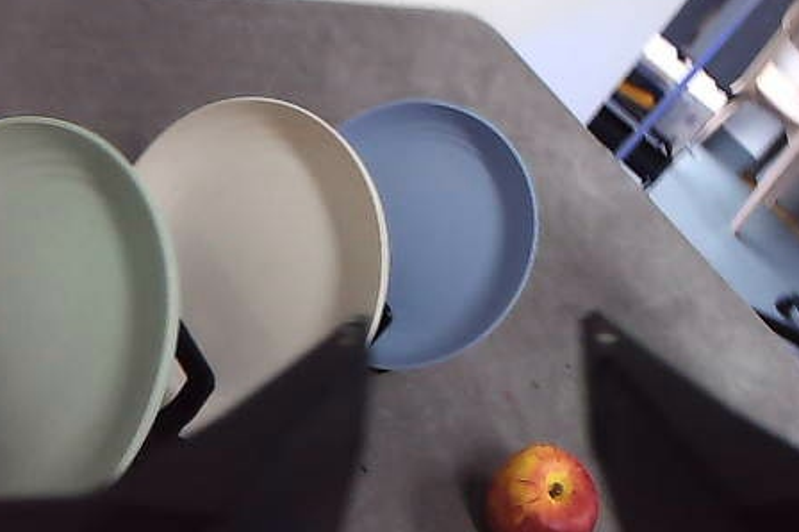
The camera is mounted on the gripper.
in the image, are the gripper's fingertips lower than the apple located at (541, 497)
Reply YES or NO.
NO.

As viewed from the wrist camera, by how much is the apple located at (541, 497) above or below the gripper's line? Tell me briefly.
You need 302 mm down.

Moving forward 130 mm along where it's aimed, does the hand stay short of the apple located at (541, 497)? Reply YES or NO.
YES.

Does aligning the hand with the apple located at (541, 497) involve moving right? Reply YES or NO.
YES.

